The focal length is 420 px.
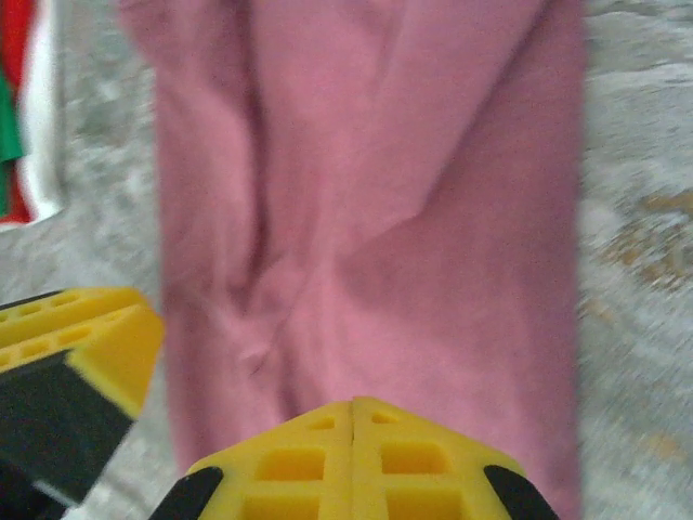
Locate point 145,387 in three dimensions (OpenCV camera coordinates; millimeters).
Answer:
(-75, 47, 155)

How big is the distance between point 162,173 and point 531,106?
0.20 metres

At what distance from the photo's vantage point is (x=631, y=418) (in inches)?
4.67

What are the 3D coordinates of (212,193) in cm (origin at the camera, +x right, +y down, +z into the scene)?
(-6.9, -3.4, 21.6)

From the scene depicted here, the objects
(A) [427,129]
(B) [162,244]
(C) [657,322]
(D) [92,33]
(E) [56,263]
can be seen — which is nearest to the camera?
(C) [657,322]

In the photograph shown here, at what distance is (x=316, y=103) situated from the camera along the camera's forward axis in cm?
17.5

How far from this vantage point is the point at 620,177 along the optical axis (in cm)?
11.7

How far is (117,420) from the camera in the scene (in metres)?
0.15

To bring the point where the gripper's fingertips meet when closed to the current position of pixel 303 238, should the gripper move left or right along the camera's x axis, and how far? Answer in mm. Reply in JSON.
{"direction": "left", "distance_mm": 20}

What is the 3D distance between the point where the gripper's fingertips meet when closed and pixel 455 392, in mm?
66

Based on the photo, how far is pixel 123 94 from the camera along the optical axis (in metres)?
0.26

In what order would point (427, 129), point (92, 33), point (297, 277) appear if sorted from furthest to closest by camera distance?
1. point (92, 33)
2. point (297, 277)
3. point (427, 129)

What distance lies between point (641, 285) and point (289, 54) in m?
0.16

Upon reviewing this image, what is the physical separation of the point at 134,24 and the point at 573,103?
242 millimetres

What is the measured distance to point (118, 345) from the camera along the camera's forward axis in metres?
0.15

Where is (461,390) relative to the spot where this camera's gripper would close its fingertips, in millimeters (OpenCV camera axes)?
(38, 10, 53)

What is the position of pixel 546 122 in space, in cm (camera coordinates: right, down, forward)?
(6.0, -4.1, 12.6)

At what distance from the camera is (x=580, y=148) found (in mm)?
122

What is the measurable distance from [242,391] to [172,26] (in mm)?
192

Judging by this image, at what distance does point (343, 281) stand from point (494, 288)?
0.186 feet

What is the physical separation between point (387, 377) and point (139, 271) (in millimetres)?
180

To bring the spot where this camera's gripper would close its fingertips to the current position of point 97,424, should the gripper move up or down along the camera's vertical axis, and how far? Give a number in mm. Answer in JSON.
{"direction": "down", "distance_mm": 20}

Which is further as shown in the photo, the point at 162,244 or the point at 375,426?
the point at 162,244

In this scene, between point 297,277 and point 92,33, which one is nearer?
point 297,277

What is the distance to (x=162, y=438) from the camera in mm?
258

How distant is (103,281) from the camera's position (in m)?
0.29
